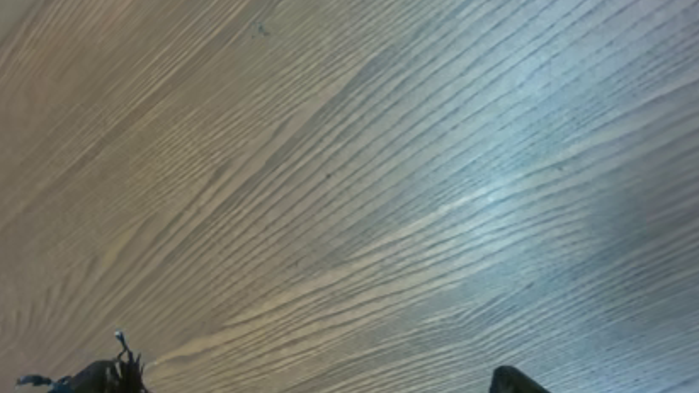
- point (x=368, y=150) camera distance: 42.0 cm.
- point (x=596, y=344) camera distance: 37.3 cm.
- point (x=56, y=244) camera distance: 55.9 cm.
